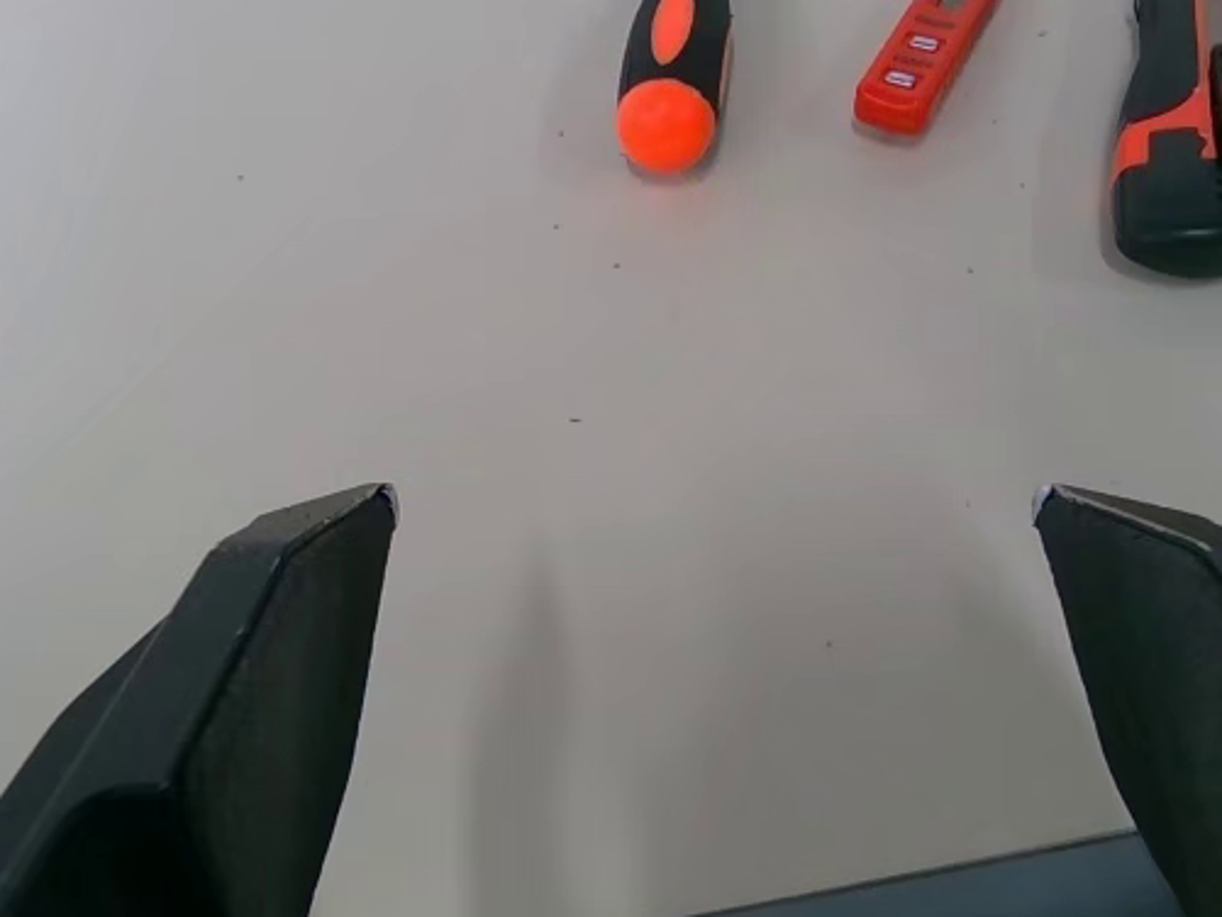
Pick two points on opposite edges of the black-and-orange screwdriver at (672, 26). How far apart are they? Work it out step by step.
Physical size ≈ 2.2 cm
Edges: (635, 22), (729, 33)
Size in the image = √((729 - 635)² + (33 - 22)²) = 95 px
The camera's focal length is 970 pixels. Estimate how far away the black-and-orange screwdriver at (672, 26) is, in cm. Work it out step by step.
Depth = focal length × physical size / size in the image = 970 × 2.2 / 95 = 22.5 cm
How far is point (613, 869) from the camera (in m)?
0.150
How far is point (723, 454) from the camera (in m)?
0.182
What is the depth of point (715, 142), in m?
0.214
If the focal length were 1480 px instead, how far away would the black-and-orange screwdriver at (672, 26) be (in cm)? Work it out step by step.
Depth = focal length × physical size / size in the image = 1480 × 2.2 / 95 = 34.3 cm
